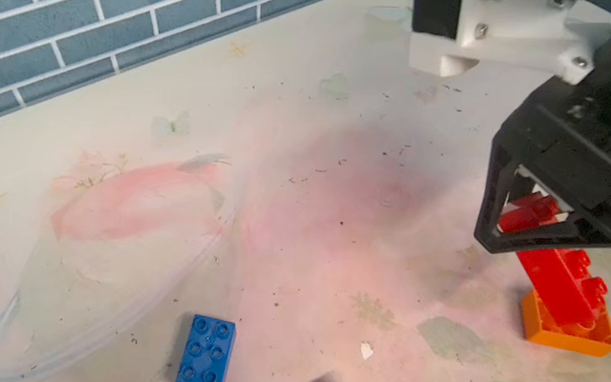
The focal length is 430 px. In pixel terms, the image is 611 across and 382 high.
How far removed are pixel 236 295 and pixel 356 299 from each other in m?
0.096

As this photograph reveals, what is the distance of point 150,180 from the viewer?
401mm

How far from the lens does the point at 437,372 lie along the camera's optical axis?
333mm

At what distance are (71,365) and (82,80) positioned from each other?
335 millimetres

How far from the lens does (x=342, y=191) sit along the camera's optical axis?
41.6 cm

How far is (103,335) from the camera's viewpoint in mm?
317

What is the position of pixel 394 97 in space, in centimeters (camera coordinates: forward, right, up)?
(49.3, 9.3, 9.8)

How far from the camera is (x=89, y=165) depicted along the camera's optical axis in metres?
0.404

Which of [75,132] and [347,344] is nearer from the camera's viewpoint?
[347,344]

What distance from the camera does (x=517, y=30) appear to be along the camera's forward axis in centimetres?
22.1

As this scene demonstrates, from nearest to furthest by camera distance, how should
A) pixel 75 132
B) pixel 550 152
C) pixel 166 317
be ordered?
pixel 550 152 < pixel 166 317 < pixel 75 132

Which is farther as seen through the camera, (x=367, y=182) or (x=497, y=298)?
(x=367, y=182)

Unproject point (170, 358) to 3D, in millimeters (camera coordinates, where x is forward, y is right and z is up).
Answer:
(314, -104, -117)

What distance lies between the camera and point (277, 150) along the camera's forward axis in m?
0.436

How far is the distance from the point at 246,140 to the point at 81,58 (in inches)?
9.31

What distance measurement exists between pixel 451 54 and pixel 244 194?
22.5 centimetres

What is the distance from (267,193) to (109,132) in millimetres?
187

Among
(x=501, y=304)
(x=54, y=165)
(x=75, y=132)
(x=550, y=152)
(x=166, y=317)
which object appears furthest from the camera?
(x=75, y=132)

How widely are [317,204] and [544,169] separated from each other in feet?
0.737

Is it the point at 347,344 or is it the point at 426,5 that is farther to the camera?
the point at 347,344

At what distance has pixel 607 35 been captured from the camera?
0.205 metres

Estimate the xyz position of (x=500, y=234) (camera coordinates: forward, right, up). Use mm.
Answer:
(254, 103, -21)

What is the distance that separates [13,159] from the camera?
399mm
